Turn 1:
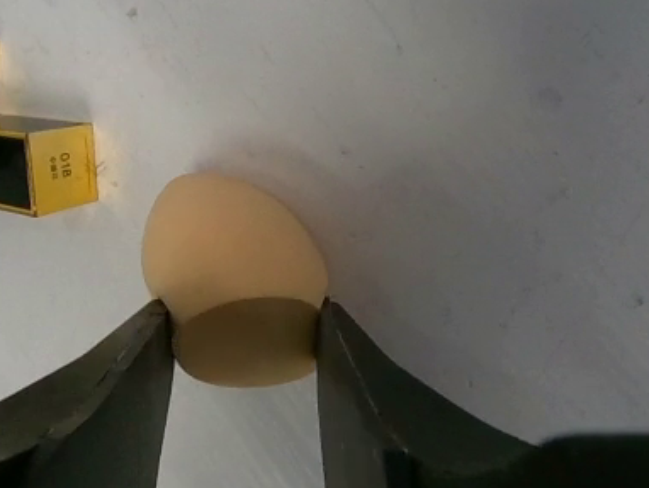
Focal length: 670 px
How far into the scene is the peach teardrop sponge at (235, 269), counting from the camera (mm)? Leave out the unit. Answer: 134
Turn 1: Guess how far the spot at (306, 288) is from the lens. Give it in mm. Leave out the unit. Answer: 140
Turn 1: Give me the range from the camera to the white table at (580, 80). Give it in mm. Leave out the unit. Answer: 122
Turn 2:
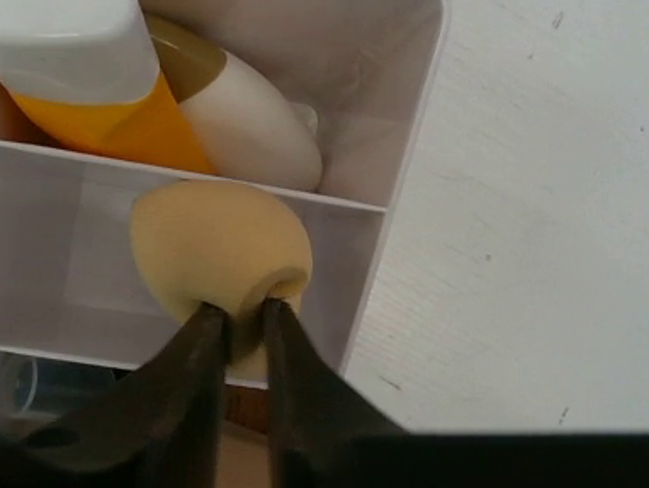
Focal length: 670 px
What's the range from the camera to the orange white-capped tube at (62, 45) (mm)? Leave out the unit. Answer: 114
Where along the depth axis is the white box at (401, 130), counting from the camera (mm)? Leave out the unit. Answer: 157
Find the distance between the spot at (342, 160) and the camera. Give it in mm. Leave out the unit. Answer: 212
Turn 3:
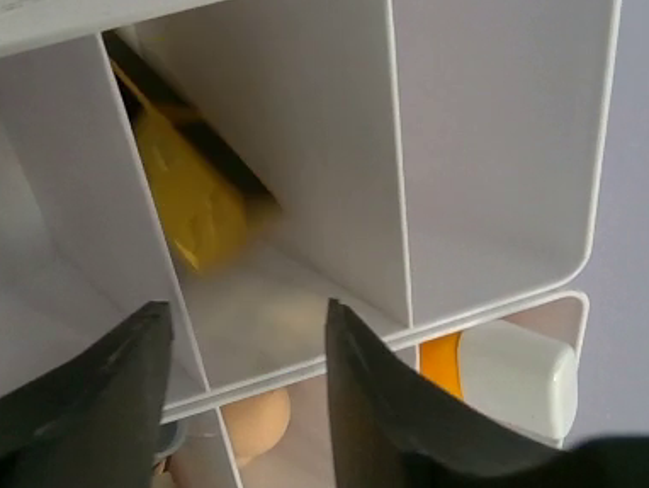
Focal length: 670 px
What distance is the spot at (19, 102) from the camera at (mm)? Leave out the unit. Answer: 168
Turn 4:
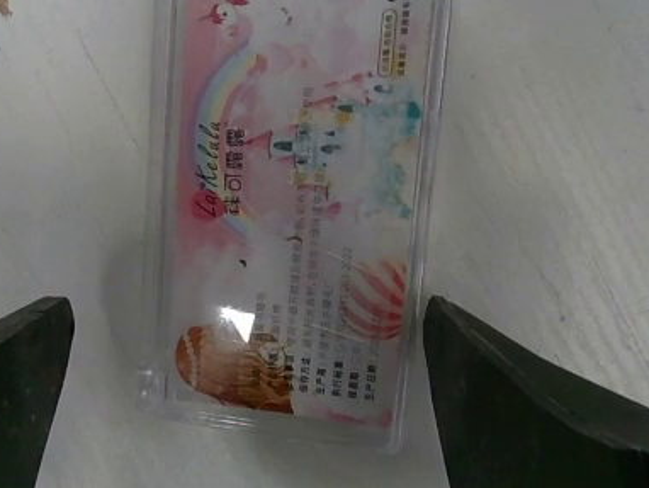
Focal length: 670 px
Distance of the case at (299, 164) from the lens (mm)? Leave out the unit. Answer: 139
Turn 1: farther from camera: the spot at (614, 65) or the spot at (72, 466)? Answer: spot at (614, 65)
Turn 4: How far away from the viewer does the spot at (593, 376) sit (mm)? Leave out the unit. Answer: 152
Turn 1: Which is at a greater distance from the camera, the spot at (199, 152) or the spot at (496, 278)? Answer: spot at (199, 152)
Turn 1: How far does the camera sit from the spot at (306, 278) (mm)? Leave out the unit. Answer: 142
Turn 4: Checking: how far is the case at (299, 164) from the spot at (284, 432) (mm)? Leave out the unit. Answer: 67
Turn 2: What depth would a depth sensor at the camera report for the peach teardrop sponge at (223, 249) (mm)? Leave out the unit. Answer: 144
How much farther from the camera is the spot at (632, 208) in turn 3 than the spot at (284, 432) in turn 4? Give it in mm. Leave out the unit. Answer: 193
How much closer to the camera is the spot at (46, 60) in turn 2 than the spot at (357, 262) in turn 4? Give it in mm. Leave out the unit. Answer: 22
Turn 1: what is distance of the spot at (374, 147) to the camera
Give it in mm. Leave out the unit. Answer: 144
